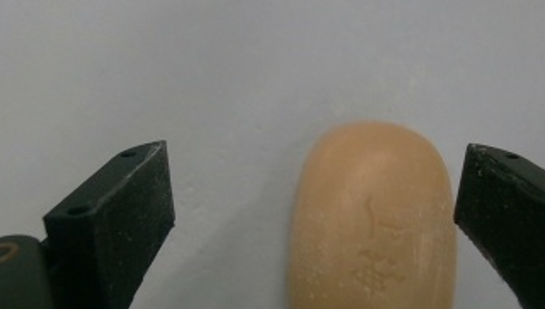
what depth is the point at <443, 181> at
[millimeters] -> The point at <443, 181> sits about 134 mm away.
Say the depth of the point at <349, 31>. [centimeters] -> I'd say 16.8 cm.
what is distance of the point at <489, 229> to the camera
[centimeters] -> The depth is 8.7 cm.
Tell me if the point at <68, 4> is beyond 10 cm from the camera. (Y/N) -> Y
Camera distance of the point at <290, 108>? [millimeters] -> Around 160 mm.
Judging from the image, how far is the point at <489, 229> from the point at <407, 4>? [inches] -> 4.7 in
